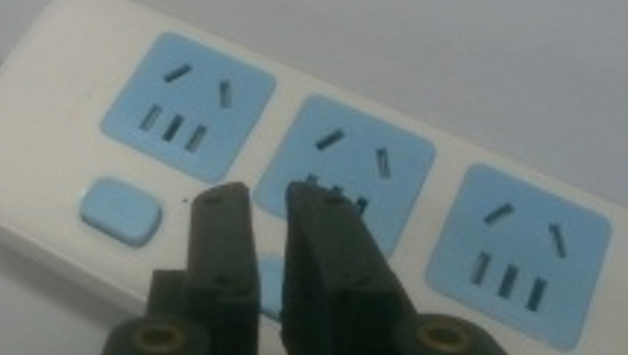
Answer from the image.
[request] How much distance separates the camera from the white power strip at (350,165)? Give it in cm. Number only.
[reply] 15.3
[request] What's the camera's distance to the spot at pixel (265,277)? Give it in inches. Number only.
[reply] 5.0
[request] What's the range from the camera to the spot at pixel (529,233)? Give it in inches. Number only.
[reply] 5.9
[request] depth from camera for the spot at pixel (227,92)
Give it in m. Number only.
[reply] 0.158
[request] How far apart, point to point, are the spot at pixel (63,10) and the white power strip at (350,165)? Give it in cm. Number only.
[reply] 8.7
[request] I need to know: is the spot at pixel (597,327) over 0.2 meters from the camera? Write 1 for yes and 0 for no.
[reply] 0
